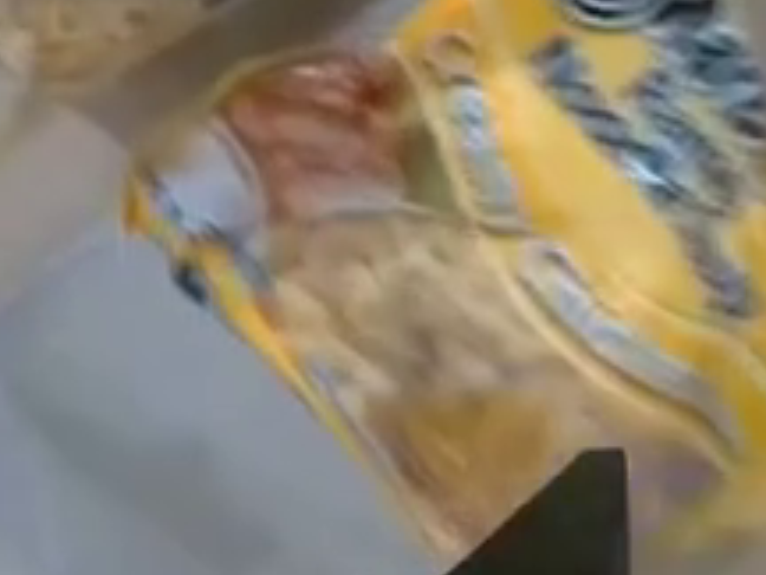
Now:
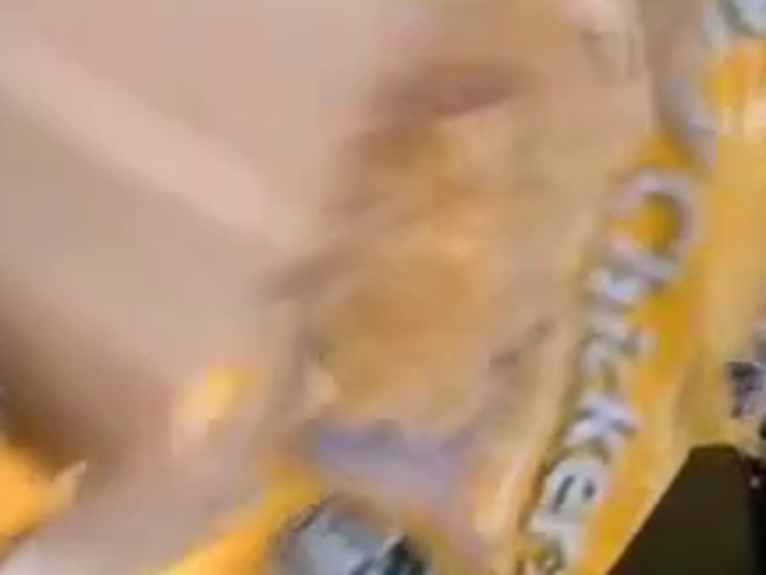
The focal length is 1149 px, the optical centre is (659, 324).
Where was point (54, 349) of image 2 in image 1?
out of view
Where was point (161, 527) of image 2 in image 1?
out of view
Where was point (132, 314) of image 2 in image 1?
out of view
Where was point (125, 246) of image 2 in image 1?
out of view
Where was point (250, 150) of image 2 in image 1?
out of view
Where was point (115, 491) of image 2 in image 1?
out of view
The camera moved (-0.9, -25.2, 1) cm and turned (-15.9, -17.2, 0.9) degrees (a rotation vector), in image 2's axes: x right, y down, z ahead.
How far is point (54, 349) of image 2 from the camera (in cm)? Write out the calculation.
Match in image 1: out of view, so can't triangulate
Estimated depth ≈ 20.7 cm
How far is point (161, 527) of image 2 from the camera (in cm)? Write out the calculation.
Match in image 1: out of view, so can't triangulate
Estimated depth ≈ 21.3 cm
